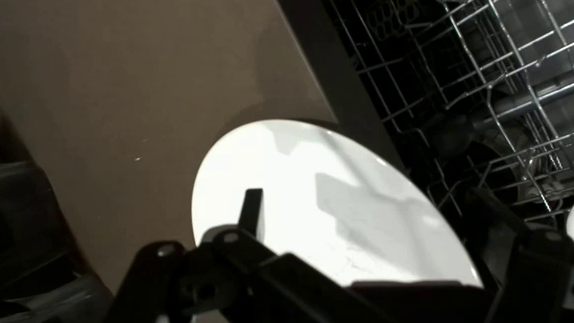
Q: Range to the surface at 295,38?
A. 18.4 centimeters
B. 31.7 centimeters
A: A
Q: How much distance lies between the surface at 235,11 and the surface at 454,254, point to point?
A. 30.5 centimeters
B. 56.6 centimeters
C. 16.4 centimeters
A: C
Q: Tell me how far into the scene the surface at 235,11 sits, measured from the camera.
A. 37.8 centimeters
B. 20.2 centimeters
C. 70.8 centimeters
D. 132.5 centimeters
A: B
